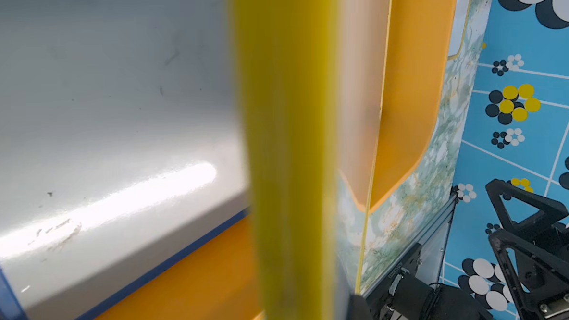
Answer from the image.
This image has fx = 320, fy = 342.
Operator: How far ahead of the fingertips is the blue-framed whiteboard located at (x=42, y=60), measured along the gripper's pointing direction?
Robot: Approximately 5.2 cm.
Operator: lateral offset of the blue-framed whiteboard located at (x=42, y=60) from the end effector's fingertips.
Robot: 9.9 cm to the left or so.
